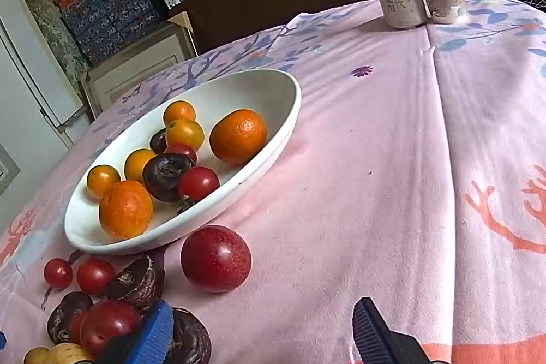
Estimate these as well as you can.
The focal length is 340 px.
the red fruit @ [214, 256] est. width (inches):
1.5
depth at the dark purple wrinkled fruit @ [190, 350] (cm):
15.2
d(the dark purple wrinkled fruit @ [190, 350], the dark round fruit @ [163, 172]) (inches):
5.9
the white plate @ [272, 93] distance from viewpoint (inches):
12.3
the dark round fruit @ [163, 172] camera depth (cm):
25.5
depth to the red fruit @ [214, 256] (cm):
17.5
